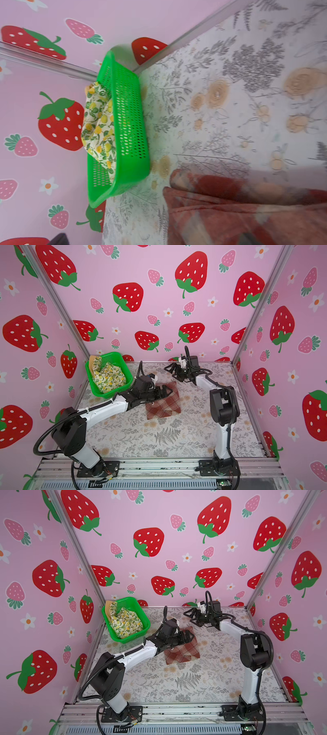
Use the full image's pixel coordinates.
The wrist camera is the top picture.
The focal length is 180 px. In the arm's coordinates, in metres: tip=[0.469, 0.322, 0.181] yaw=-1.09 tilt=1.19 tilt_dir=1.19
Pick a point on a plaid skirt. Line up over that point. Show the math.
Plaid skirt: at (271, 235)
Where the gripper would land: (267, 227)
Error right in the picture: about 0.003 m
Error up in the picture: about -0.006 m
Picture right, in the arm's axes = (cos(yaw), sin(yaw)) = (cos(-1.09), sin(-1.09)) = (0.462, -0.887)
Picture up, in the arm's axes = (-sin(yaw), cos(yaw)) = (0.887, 0.462)
Move = error right * picture right + error up * picture up = 0.003 * (0.462, -0.887) + (-0.006) * (0.887, 0.462) = (-0.004, -0.005) m
Target = tip + move = (0.469, 0.322) + (-0.004, -0.005) = (0.465, 0.317) m
Length of the move = sqrt((-0.004)^2 + (-0.005)^2) = 0.006 m
Already lined up (within 0.02 m)? 0.006 < 0.02, so yes
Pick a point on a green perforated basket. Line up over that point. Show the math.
Green perforated basket: at (131, 122)
Where the gripper would land: (267, 227)
Error right in the picture: about -0.267 m
Error up in the picture: about 0.198 m
Picture right, in the arm's axes = (cos(yaw), sin(yaw)) = (cos(-1.09), sin(-1.09)) = (0.462, -0.887)
Picture up, in the arm's axes = (-sin(yaw), cos(yaw)) = (0.887, 0.462)
Move = error right * picture right + error up * picture up = -0.267 * (0.462, -0.887) + 0.198 * (0.887, 0.462) = (0.052, 0.328) m
Target = tip + move = (0.469, 0.322) + (0.052, 0.328) = (0.521, 0.650) m
Length of the move = sqrt(0.052^2 + 0.328^2) = 0.332 m
Already lined up (within 0.02 m)? 0.332 >= 0.02, so no
